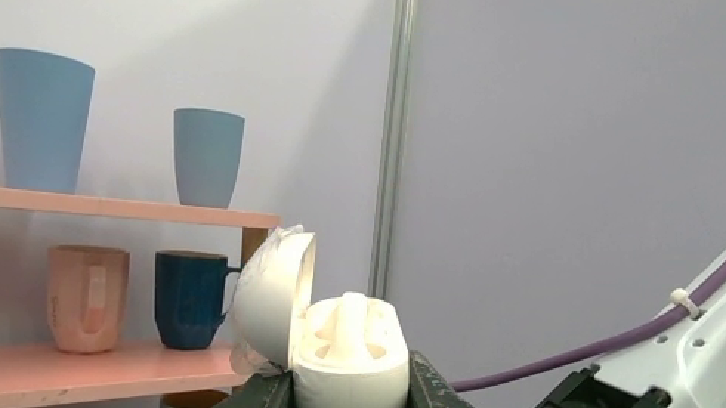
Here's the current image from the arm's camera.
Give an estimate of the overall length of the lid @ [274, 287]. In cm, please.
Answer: 3.4 centimetres
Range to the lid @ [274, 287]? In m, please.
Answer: 0.119 metres
